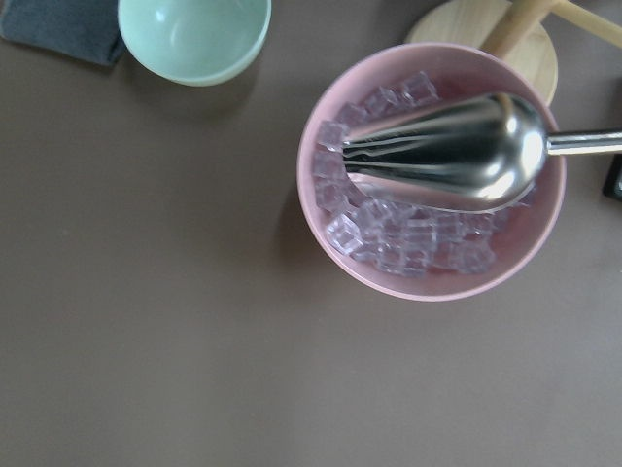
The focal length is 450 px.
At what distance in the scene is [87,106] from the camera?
448mm

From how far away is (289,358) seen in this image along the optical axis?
424mm

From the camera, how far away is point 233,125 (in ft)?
1.452

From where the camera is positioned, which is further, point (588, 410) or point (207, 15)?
point (207, 15)

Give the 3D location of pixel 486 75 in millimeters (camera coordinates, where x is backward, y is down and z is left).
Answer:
(-343, -120, -133)

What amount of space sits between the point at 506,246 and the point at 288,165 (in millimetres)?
210

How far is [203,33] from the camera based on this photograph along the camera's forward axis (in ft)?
1.484

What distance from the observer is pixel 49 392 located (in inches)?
16.90

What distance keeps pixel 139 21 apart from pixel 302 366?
0.365m

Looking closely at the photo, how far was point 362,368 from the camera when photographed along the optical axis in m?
0.422

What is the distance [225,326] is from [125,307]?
0.324 feet

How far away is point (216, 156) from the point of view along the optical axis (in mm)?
440

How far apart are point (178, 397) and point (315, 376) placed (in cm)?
13.1

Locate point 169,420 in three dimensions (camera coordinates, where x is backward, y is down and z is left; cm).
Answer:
(-42.4, 17.8, 13.5)

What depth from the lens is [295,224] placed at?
17.10 inches

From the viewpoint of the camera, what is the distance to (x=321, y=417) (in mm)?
420

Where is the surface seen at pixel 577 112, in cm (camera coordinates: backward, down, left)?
(-43.5, -11.6, -25.7)

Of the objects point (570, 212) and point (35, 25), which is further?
point (35, 25)

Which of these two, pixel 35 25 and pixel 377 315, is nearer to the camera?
pixel 377 315

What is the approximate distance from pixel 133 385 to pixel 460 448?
12.24 inches

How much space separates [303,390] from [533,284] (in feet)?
0.779
